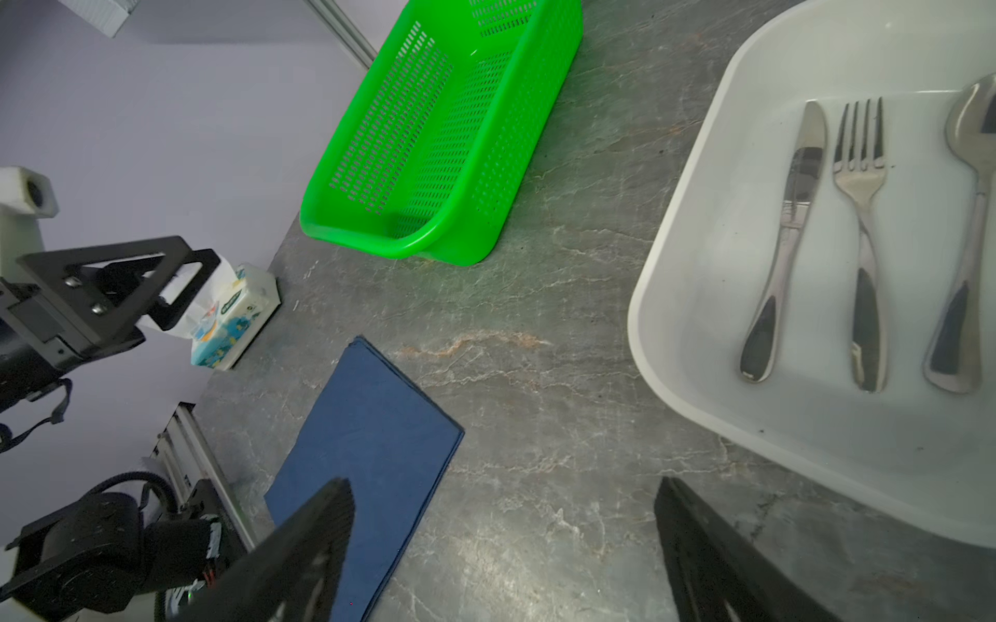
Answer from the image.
Suppose someone nudged the fork near 862,242 closer to the gripper. In the camera's view, would it shift left or right?
=> left
To bring the fork near 862,242 and the gripper together by moving only the gripper, which way should it go in the camera view: right or left?
=> right
Assuming grippers parked at each side edge of the image and the closer one picks things up, will the right gripper pick up the knife near 787,237?
=> yes
